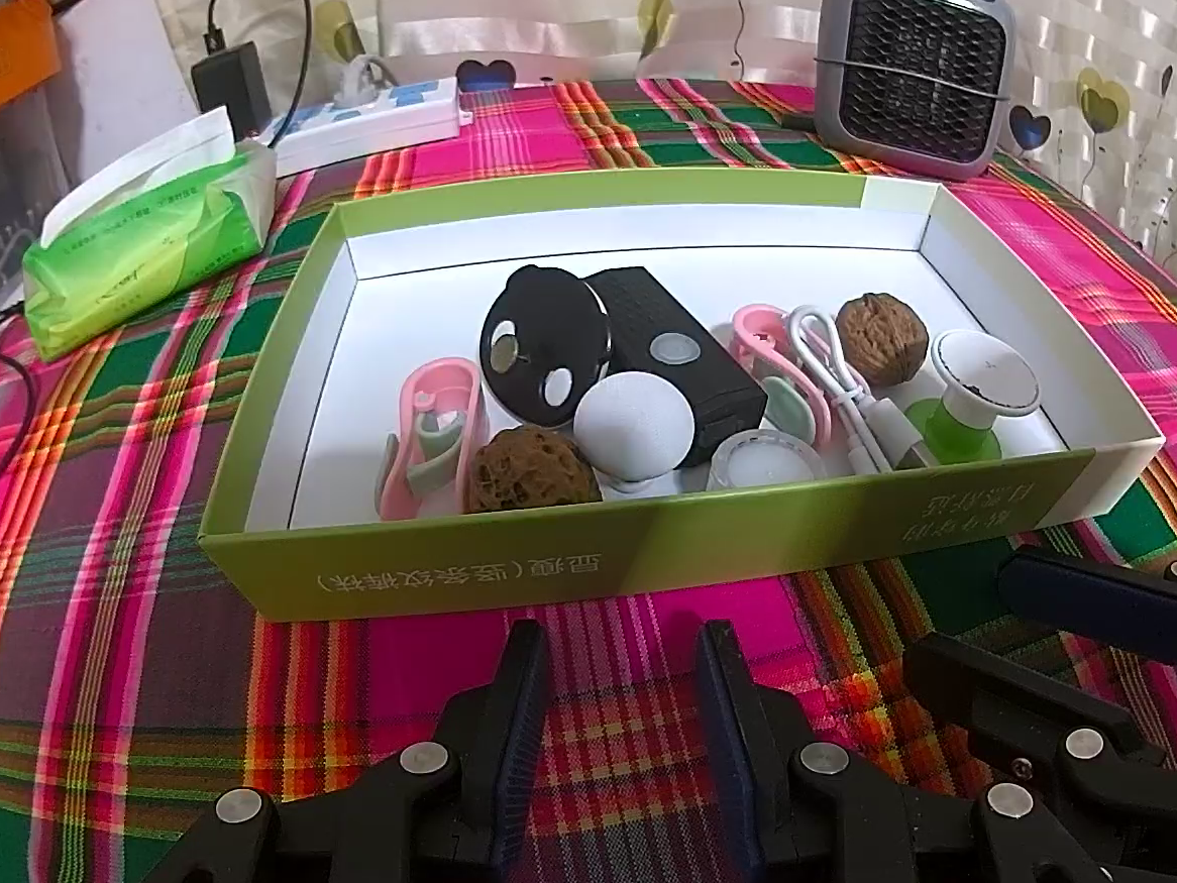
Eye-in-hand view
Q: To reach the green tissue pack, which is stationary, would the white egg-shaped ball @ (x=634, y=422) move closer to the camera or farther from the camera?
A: farther
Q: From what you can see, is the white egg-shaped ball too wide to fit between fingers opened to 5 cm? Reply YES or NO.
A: NO
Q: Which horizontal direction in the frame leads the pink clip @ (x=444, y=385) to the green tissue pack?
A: left
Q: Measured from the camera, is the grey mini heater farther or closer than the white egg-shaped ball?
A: farther
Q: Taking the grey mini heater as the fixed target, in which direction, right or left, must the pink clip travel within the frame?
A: right
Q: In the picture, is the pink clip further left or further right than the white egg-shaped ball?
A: left
